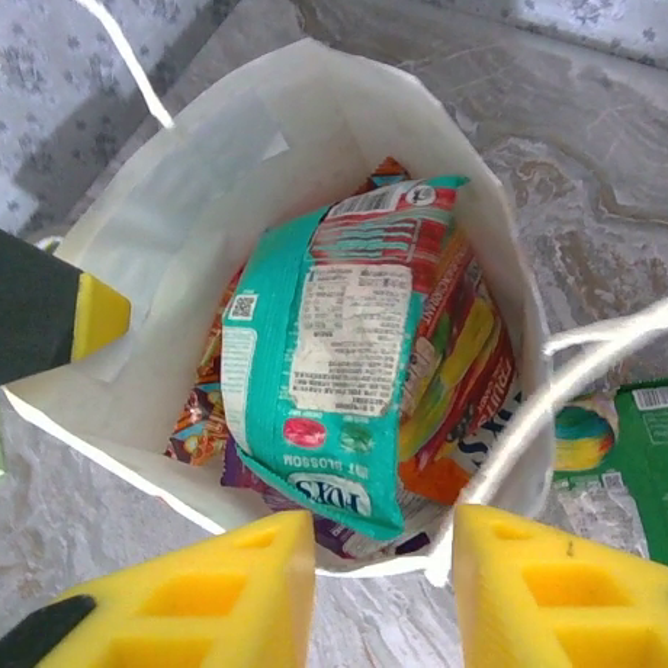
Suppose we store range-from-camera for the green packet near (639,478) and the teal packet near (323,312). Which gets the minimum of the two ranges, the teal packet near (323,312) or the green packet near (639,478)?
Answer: the teal packet
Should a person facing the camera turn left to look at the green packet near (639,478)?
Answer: yes
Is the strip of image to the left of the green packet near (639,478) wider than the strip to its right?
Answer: yes
